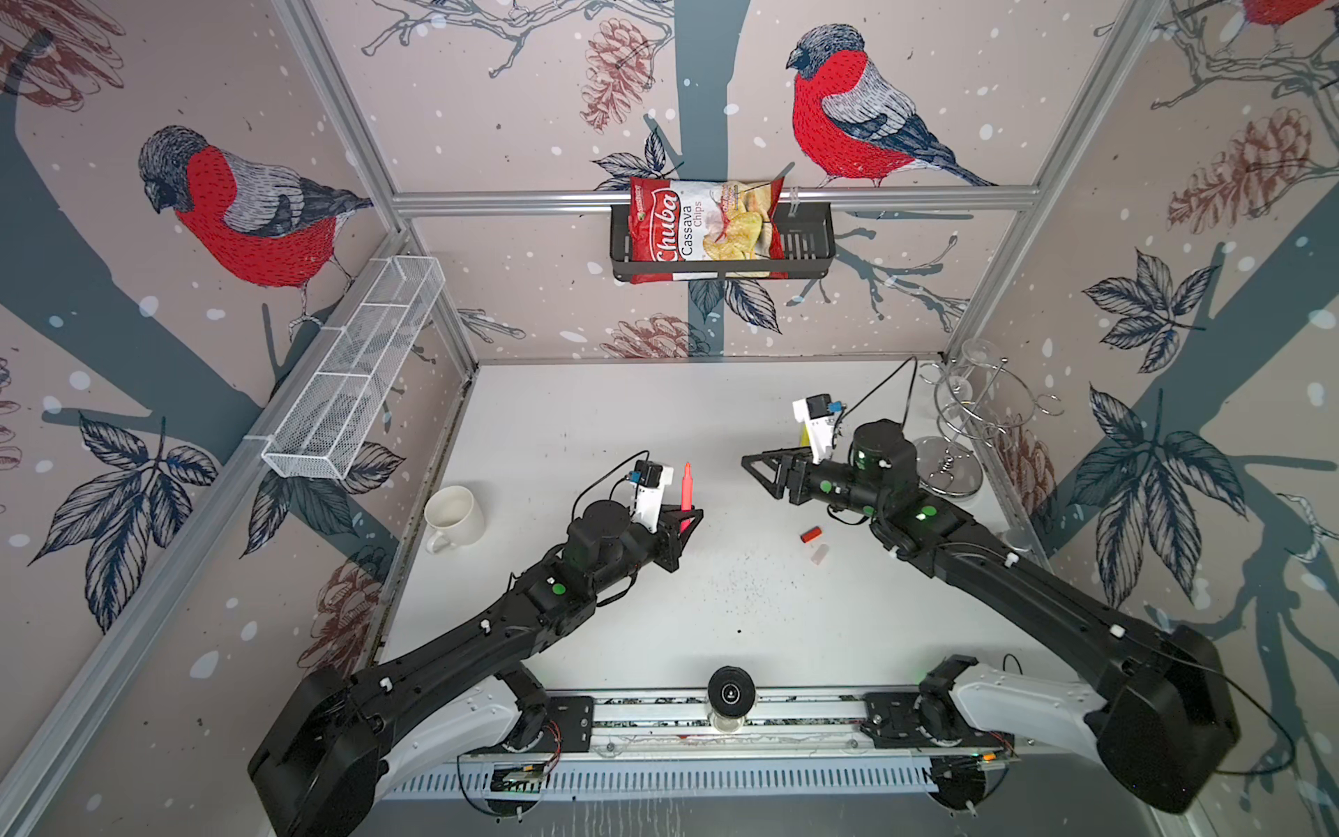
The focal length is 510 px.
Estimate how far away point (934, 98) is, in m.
0.85
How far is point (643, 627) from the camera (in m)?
0.85
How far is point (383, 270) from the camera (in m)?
0.89
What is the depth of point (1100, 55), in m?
0.78
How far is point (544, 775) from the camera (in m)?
0.71
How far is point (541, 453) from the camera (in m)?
1.07
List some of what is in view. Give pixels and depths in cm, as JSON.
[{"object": "aluminium frame crossbar", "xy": [403, 201], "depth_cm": 93.7}, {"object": "black round knob on rail", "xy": [731, 690], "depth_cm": 67.2}, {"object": "red cassava chips bag", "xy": [671, 219], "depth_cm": 89.1}, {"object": "white ceramic mug", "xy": [456, 517], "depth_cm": 87.4}, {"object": "chrome spiral glass holder", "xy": [972, 400], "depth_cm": 98.2}, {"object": "white wire mesh shelf", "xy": [325, 427], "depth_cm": 71.7}]
